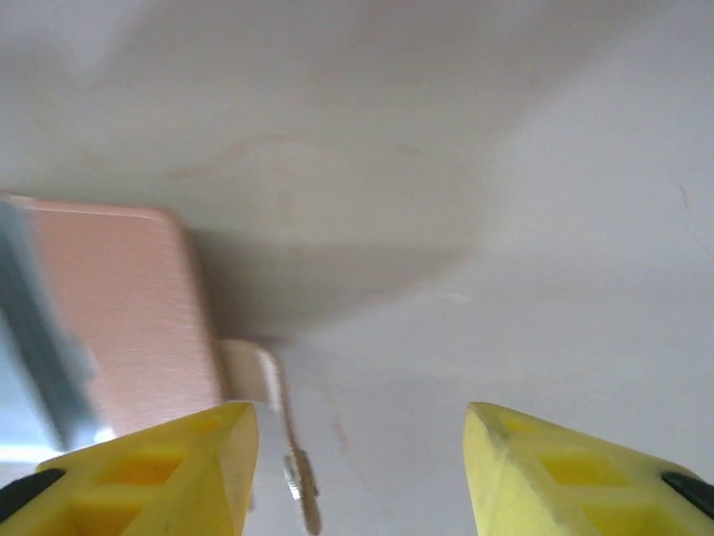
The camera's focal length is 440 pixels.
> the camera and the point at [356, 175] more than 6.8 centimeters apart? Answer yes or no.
Yes.
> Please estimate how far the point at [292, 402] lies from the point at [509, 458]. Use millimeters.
Roughly 106 millimeters.
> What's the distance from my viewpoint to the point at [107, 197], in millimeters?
About 136 millimeters.
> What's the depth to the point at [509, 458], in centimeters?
It's about 6.8 centimeters away.
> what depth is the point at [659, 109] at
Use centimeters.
Its depth is about 11.2 centimeters.
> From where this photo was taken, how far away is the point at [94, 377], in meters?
Close to 0.146 meters.
